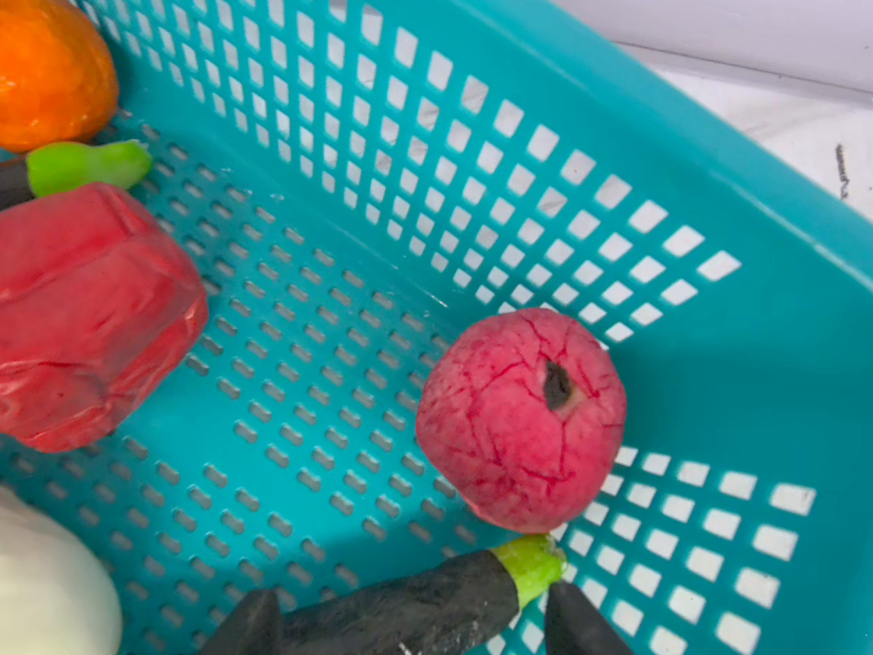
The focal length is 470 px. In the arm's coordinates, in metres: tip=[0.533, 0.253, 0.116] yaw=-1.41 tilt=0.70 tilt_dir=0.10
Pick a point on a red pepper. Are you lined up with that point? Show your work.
Red pepper: pixel (53, 308)
Going straight down, the gripper lands at: (391, 539)
Offset right in the image ≈ -0.096 m
Offset up in the image ≈ 0.065 m
Image right, in the arm's axes = (cos(yaw), sin(yaw)) = (cos(-1.41), sin(-1.41)) = (0.160, -0.987)
Image up, in the arm's axes = (-sin(yaw), cos(yaw)) = (0.987, 0.160)
Move = offset right × image right + offset up × image up = -0.096 × (0.160, -0.987) + 0.065 × (0.987, 0.160) = (0.049, 0.105) m
Goal = tip + move = (0.533, 0.253) + (0.049, 0.105) = (0.582, 0.358) m
Length of the move = √(0.049² + 0.105²) = 0.116 m
Lined up (within 0.02 m)? 0.116 ≥ 0.02, so no
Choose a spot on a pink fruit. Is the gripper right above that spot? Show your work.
Pink fruit: pixel (521, 412)
Going straight down, the gripper lands at: (391, 539)
Offset right in the image ≈ 0.035 m
Offset up in the image ≈ 0.039 m
Image right, in the arm's axes = (cos(yaw), sin(yaw)) = (cos(-1.41), sin(-1.41)) = (0.160, -0.987)
Image up, in the arm's axes = (-sin(yaw), cos(yaw)) = (0.987, 0.160)
Move = offset right × image right + offset up × image up = 0.035 × (0.160, -0.987) + 0.039 × (0.987, 0.160) = (0.044, -0.028) m
Goal = tip + move = (0.533, 0.253) + (0.044, -0.028) = (0.577, 0.225) m
Length of the move = √(0.044² + (-0.028)²) = 0.052 m
Lined up (within 0.02 m)? 0.052 ≥ 0.02, so no
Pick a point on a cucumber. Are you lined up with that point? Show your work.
Cucumber: pixel (372, 641)
Going straight down, the gripper lands at: (391, 539)
Offset right in the image ≈ -0.006 m
Offset up in the image ≈ -0.024 m
Image right, in the arm's axes = (cos(yaw), sin(yaw)) = (cos(-1.41), sin(-1.41)) = (0.160, -0.987)
Image up, in the arm's axes = (-sin(yaw), cos(yaw)) = (0.987, 0.160)
Move = offset right × image right + offset up × image up = -0.006 × (0.160, -0.987) + (-0.024) × (0.987, 0.160) = (-0.025, 0.002) m
Goal = tip + move = (0.533, 0.253) + (-0.025, 0.002) = (0.508, 0.255) m
Length of the move = √((-0.025)² + 0.002²) = 0.025 m
Lined up (within 0.02 m)? 0.025 ≥ 0.02, so no
